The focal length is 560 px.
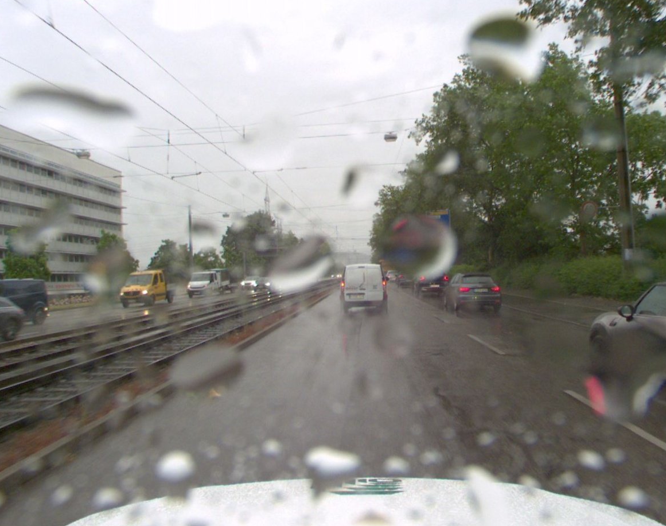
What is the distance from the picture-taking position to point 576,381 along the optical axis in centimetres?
747

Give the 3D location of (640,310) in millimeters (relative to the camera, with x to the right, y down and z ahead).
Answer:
(3612, 545, 6407)

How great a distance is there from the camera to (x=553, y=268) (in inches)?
1117

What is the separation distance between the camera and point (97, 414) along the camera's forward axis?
21.9 feet

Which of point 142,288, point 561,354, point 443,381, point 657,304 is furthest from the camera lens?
point 142,288

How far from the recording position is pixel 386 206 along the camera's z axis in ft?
238

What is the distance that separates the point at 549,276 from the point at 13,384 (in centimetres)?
2488

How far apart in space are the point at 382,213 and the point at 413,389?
219 ft

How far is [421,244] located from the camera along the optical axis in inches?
2486

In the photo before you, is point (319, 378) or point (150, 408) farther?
point (319, 378)

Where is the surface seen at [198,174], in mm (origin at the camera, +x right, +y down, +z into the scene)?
(-5236, -3429, 22057)

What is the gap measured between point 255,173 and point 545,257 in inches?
691

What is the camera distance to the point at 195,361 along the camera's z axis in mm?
10126

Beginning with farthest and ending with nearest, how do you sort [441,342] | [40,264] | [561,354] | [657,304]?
[40,264] > [441,342] > [561,354] > [657,304]

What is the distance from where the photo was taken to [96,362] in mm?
11359

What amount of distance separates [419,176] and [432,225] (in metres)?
25.2

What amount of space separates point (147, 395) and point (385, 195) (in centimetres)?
7013

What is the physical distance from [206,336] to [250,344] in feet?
15.5

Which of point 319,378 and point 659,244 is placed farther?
point 659,244

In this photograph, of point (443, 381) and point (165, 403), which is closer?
point (165, 403)

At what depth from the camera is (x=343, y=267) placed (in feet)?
64.5

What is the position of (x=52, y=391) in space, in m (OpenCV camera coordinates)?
(-4.52, 2.06, 9.14)

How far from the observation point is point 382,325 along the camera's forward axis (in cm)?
1937
